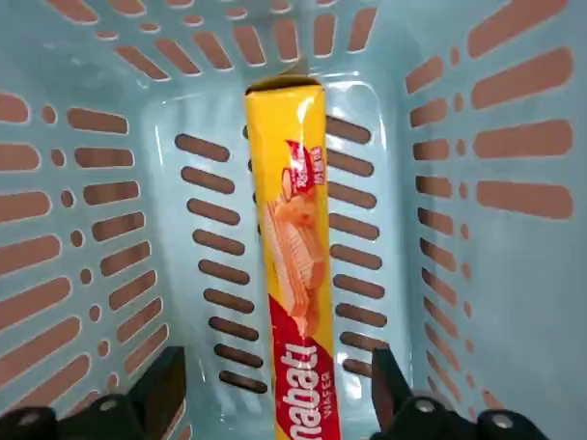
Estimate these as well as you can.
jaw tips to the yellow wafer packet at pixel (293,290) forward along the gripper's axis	1.0 cm
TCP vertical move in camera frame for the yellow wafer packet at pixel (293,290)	up
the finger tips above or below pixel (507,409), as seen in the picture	above
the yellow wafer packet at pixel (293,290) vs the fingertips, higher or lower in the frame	higher
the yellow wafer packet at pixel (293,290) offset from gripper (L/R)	right by 0.6 cm
